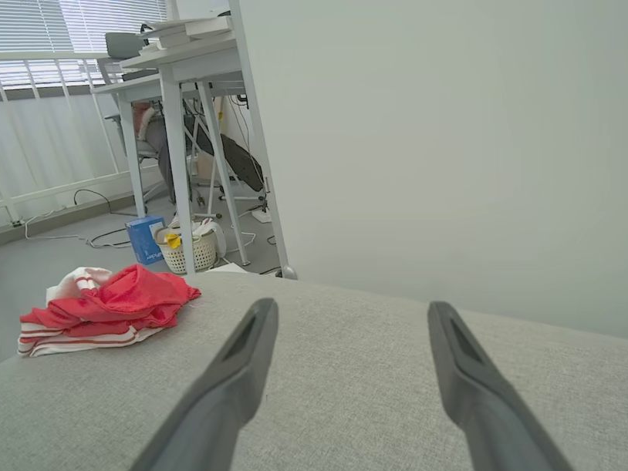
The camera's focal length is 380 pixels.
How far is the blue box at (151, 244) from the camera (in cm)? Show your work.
Physical size ~ 18.9 cm
Endpoints: (142, 217), (156, 260)
Apparent size = sqrt((156 - 142)**2 + (260 - 217)**2) = 45 px
Distance = focal length * physical size / apparent size = 380 * 18.9 / 45 = 159.6 cm
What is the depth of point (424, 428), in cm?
26.0
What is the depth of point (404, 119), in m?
0.558
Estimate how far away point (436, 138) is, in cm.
54.1
